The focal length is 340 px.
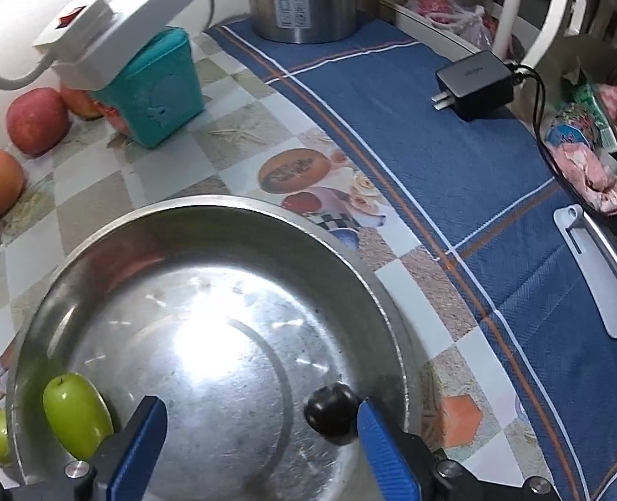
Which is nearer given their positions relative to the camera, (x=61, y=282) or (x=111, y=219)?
(x=61, y=282)

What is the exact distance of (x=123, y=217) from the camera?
7.36 inches

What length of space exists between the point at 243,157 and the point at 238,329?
132mm

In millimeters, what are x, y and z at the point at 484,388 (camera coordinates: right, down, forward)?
(106, 74, 169)

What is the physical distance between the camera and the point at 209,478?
0.15 metres

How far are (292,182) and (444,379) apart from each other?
16.1 centimetres

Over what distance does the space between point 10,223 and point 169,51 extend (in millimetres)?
217

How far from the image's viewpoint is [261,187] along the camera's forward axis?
0.769 ft

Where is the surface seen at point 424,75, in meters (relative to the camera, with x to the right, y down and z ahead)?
(0.127, -0.189, 0.313)

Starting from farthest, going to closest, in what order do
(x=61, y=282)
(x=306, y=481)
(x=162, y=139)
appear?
(x=162, y=139), (x=61, y=282), (x=306, y=481)

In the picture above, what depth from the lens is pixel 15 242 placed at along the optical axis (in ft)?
0.73

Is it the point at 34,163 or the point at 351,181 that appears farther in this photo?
the point at 34,163

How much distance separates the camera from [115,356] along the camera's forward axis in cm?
17.8

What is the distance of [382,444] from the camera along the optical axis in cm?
8.5

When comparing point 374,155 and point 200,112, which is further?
point 200,112

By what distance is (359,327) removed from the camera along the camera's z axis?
176mm

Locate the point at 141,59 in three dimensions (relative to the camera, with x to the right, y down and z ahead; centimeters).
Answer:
(-10.9, -14.3, 19.4)

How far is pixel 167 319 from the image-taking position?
19.0 centimetres

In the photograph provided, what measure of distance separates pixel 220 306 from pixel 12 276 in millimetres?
194

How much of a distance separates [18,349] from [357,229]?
0.755 ft

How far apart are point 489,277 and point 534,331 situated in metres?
0.05

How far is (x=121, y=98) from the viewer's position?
206 mm

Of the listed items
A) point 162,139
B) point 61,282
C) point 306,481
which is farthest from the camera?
point 162,139
